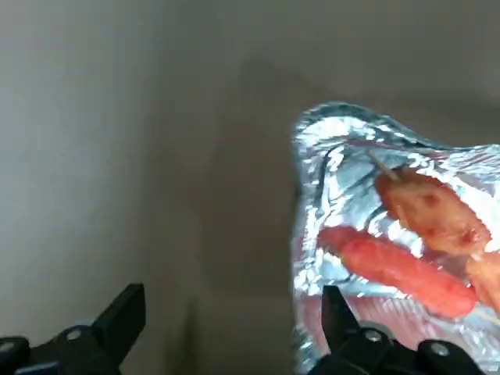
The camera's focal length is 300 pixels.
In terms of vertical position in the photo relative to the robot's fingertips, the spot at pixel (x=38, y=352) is further down.
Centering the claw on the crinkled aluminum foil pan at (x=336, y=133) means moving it 61 mm to the right and 83 mm up.
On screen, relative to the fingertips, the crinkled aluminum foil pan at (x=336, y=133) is higher.
